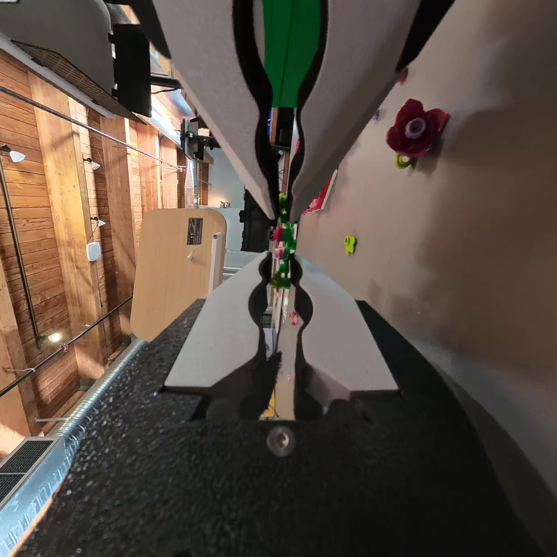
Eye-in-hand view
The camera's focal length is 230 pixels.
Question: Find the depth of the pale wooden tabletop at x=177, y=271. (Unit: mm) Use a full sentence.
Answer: The range from the camera to the pale wooden tabletop at x=177, y=271 is 588 mm.

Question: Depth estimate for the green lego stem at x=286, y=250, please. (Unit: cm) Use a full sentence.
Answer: In this image, the depth of the green lego stem at x=286, y=250 is roughly 11.6 cm.

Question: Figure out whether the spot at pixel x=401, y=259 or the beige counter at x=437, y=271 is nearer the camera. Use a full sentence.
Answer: Depth-wise, of the beige counter at x=437, y=271 and the spot at pixel x=401, y=259, the nearer is the beige counter at x=437, y=271.

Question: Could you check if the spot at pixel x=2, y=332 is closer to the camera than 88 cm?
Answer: Nope

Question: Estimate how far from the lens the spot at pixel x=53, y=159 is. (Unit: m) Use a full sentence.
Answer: In this image, the depth of the spot at pixel x=53, y=159 is roughly 2.847 m.

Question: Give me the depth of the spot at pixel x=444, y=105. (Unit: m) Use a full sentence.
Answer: The spot at pixel x=444, y=105 is at a depth of 0.101 m.

